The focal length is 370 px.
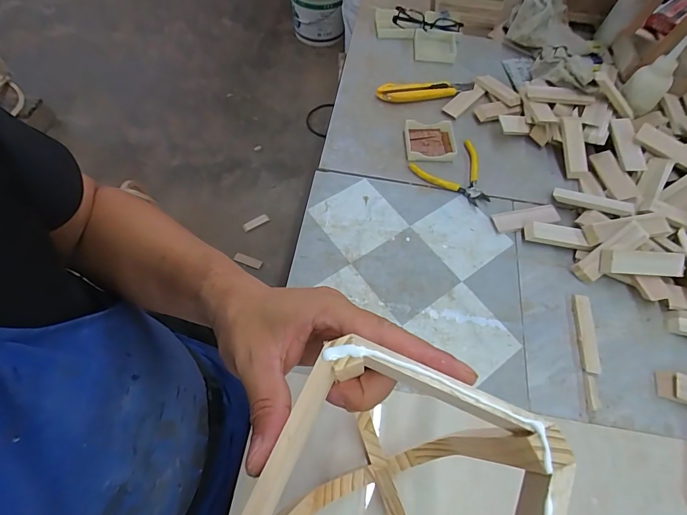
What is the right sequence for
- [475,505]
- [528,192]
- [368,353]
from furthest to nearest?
[528,192] > [475,505] > [368,353]

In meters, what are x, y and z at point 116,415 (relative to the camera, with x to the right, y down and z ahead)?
(-0.165, 0.115, 0.272)

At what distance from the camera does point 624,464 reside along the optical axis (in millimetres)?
394

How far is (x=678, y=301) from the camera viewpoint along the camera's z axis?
0.47 m

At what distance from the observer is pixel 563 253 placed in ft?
1.69

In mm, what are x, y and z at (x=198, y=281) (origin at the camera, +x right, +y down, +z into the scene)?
(-105, 17, 270)

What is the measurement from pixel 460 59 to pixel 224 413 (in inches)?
28.18

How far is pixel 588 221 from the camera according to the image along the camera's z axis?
0.51m

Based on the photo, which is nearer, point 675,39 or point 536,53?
point 675,39

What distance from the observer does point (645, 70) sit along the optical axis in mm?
576

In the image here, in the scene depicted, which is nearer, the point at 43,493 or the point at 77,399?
the point at 43,493

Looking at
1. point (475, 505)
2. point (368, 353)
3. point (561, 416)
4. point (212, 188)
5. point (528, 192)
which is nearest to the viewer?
point (368, 353)

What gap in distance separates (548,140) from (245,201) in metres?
1.04

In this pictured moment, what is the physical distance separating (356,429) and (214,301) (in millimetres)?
219

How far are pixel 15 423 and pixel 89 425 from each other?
0.06m

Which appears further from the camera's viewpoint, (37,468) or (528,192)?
(528,192)

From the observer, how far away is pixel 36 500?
20.7 centimetres

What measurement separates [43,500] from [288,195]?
4.215 feet

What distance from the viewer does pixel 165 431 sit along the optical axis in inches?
13.01

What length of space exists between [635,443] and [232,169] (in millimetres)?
1376

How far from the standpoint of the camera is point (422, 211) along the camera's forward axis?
533 millimetres

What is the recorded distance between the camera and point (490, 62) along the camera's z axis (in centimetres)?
69.6

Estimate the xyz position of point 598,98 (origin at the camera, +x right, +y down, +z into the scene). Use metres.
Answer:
(0.394, -0.246, 0.578)
